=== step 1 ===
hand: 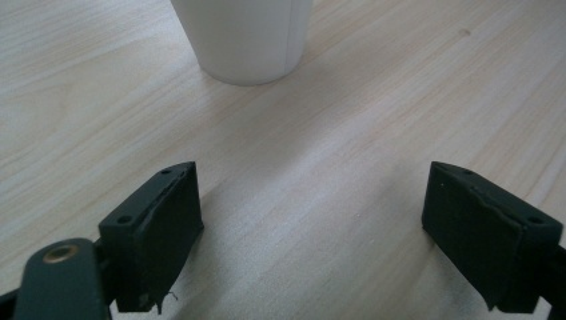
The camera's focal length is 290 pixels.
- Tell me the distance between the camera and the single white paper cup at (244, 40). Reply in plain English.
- The distance between the lens and the single white paper cup at (244, 40) is 112 millimetres.
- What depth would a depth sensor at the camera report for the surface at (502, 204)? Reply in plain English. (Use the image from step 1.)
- The range from the camera to the surface at (502, 204) is 64 millimetres.
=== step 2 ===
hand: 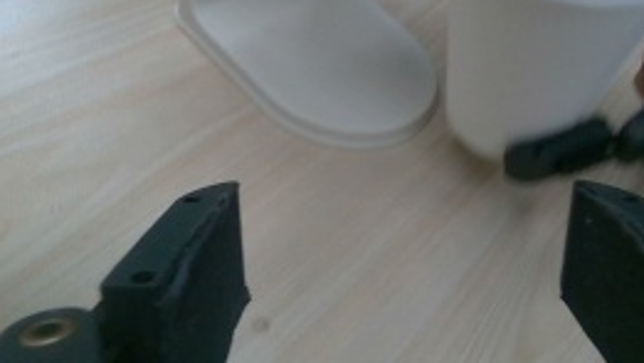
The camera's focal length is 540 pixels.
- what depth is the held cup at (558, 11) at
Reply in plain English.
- The camera is separated from the held cup at (558, 11) by 156 millimetres.
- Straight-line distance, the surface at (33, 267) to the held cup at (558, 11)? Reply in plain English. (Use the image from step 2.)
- The distance from the surface at (33, 267) to the held cup at (558, 11) is 190 millimetres.
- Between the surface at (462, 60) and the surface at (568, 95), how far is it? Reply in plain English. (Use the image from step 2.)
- The distance separating the surface at (568, 95) and the surface at (462, 60) is roughly 40 millimetres.
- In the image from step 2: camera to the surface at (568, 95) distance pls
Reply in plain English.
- From where the picture was taken, the surface at (568, 95) is about 184 millimetres away.
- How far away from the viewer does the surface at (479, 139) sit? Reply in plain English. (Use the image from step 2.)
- The range from the camera to the surface at (479, 139) is 216 millimetres.
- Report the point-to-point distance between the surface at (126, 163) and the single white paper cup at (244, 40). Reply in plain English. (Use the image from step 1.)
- The segment joining the surface at (126, 163) and the single white paper cup at (244, 40) has a length of 68 millimetres.
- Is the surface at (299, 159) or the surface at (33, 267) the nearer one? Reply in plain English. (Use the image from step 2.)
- Between the surface at (299, 159) and the surface at (33, 267), the one closer to the camera is the surface at (33, 267).
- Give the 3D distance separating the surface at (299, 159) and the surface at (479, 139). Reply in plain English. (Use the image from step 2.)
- Straight-line distance, the surface at (299, 159) to the surface at (479, 139): 79 millimetres.
